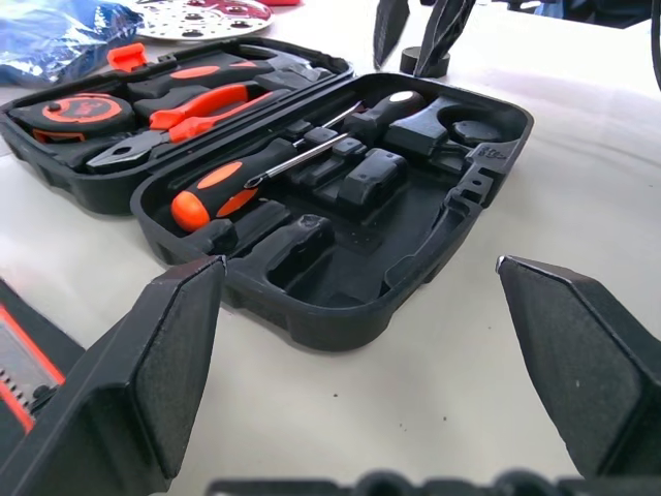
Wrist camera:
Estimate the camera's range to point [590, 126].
32.9 cm
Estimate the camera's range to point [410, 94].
29.3 cm
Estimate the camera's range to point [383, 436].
13.5 cm
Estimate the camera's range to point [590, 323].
6.9 cm
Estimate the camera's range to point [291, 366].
15.7 cm
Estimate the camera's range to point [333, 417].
14.1 cm
